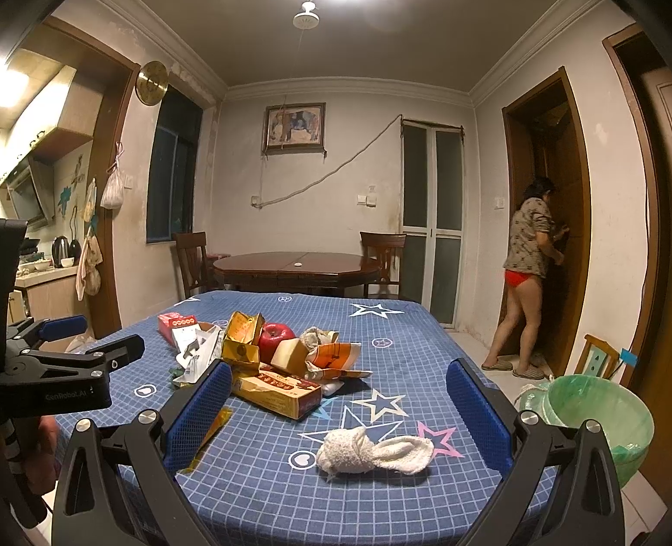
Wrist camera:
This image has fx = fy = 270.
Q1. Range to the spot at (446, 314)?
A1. Around 258.3 cm.

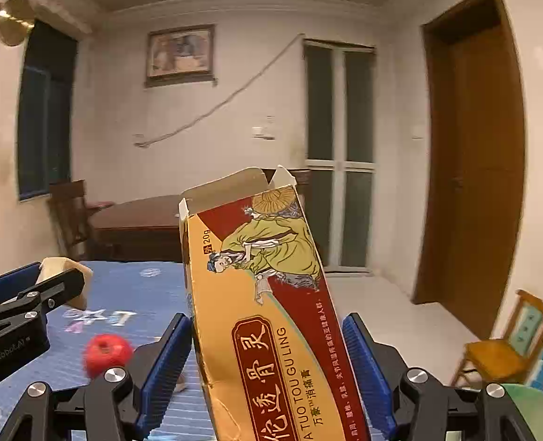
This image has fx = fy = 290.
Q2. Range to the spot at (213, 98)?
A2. Around 219.8 cm.

